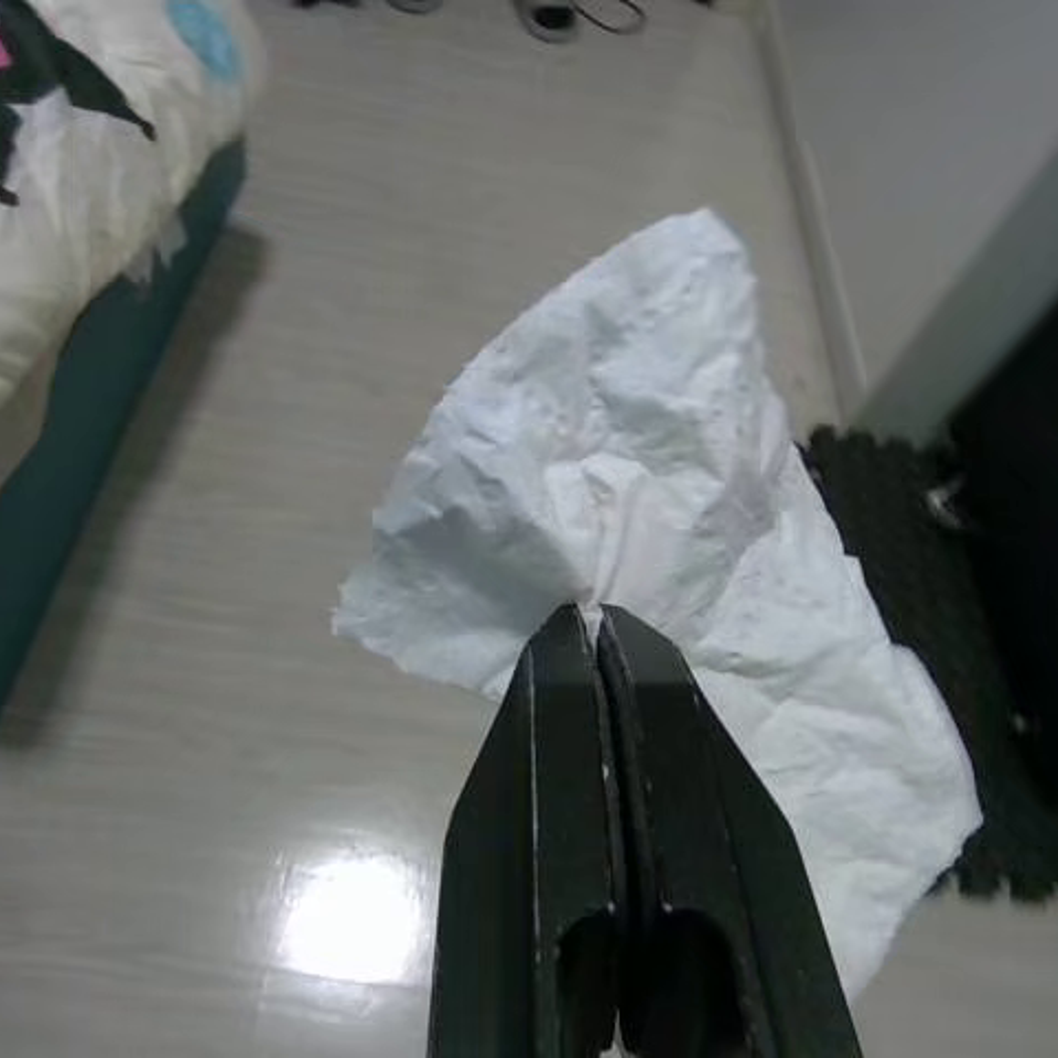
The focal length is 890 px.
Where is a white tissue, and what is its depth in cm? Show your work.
Location: (609, 457)
Opposite edges: (460, 377), (951, 725)
Apparent span = √((951 − 460)² + (725 − 377)²) = 602 px
Real span ≈ 9.2 cm
Distance = focal length × real span ÷ apparent span = 890 × 9.2 ÷ 602 = 13.6 cm
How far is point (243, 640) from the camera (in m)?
0.93
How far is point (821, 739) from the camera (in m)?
0.13
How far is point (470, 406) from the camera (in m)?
0.12
